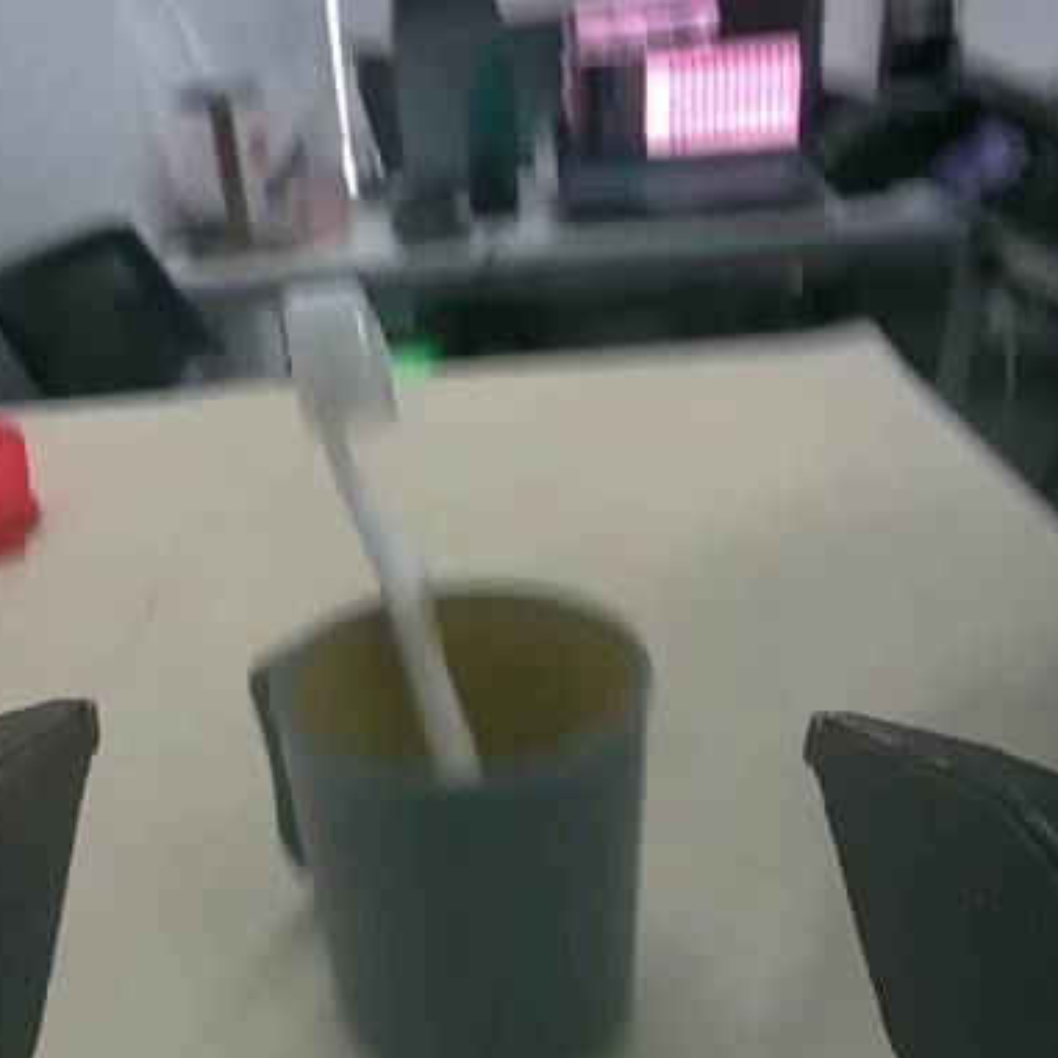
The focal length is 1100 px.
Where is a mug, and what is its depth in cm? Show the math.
Position in the image: (476, 903)
Edge pixels: (306, 870), (639, 804)
Span in the image = √((639 - 306)² + (870 - 804)²) = 339 px
Physical span ≈ 7.4 cm
Distance from the camera = focal length × physical span / span in the image = 1100 × 7.4 / 339 = 24.0 cm
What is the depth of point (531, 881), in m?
0.223
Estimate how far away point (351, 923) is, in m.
0.239
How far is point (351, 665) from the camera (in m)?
0.251
